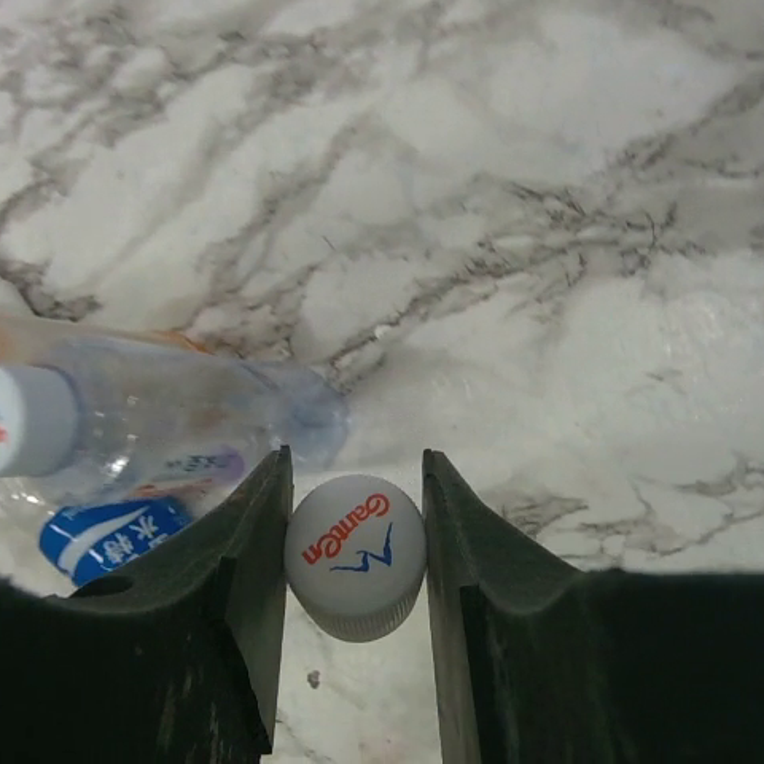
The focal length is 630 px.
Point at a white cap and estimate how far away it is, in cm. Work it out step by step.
Pixel: (357, 534)
Opposite edges: (355, 475), (355, 640)
Size in the image = 640 - 475 = 165 px
True size ≈ 3.4 cm
Distance = focal length · true size / size in the image = 630 · 3.4 / 165 = 13.0 cm
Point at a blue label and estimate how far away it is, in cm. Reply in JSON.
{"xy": [94, 540], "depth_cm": 31.2}
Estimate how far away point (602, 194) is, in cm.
28.6
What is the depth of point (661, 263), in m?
0.276
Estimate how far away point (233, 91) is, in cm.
36.1
